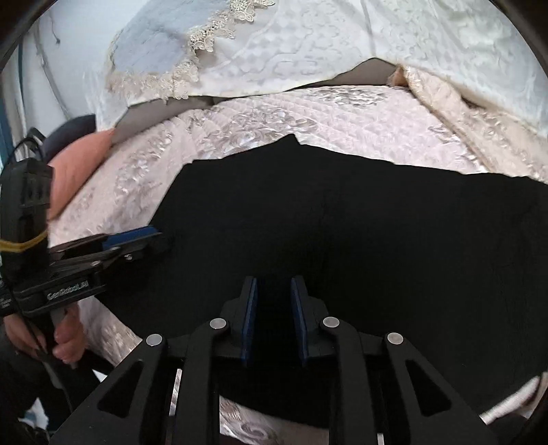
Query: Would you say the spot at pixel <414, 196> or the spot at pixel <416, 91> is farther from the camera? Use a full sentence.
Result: In this photo, of the spot at pixel <414, 196> and the spot at pixel <416, 91>, the more distant one is the spot at pixel <416, 91>.
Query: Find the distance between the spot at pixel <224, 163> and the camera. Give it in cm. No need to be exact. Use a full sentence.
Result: The camera's distance to the spot at pixel <224, 163> comes out to 22 cm.
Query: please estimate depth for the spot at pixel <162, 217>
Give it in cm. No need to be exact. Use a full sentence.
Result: The depth at the spot at pixel <162, 217> is 20 cm.
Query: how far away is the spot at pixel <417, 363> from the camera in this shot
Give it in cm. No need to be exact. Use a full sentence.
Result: The spot at pixel <417, 363> appears at a camera distance of 5 cm.
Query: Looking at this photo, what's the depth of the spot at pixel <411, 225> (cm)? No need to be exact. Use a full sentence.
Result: Measured from the camera, the spot at pixel <411, 225> is 12 cm away.
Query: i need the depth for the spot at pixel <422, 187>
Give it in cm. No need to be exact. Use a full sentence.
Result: The distance between the lens and the spot at pixel <422, 187> is 13 cm.
